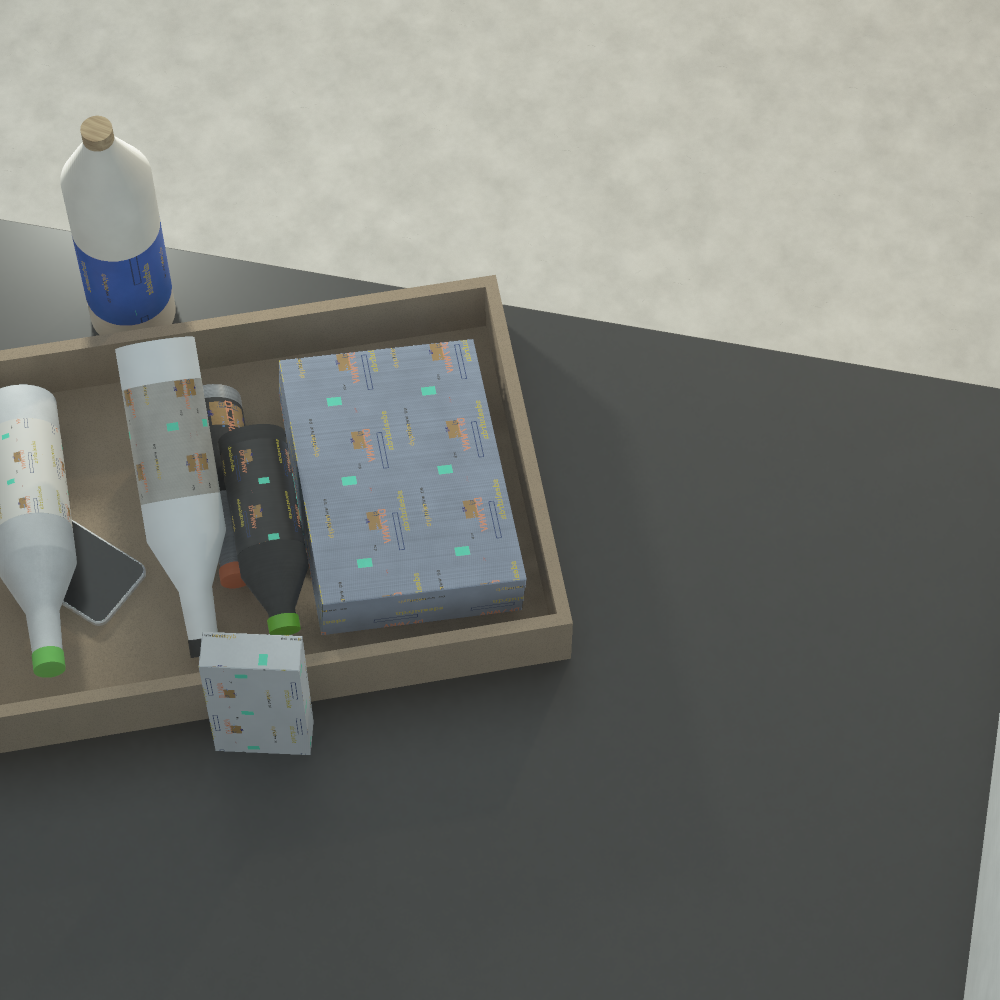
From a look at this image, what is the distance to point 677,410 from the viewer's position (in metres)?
2.88

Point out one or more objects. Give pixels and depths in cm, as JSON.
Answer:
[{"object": "bottle", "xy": [117, 232], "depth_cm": 273.5}]

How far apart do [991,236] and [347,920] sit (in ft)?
5.94

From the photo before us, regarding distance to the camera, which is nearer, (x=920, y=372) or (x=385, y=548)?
(x=385, y=548)

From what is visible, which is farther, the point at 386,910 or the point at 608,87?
the point at 608,87

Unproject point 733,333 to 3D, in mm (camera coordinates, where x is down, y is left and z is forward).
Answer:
(-231, -324, 3942)

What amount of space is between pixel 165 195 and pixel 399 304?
4.189 ft

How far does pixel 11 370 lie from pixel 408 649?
0.51 m

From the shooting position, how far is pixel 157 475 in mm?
2674

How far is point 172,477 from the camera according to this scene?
105.18 inches

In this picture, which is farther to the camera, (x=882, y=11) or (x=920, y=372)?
(x=882, y=11)

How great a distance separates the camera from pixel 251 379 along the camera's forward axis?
2889 mm

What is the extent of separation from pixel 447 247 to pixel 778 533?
1314 mm

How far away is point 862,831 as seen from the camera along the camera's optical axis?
8.697ft

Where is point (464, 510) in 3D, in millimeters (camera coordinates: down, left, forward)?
(10, 34, 2721)

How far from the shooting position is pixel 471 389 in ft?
9.18

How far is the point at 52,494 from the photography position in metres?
2.73

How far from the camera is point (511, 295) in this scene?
397.2 centimetres
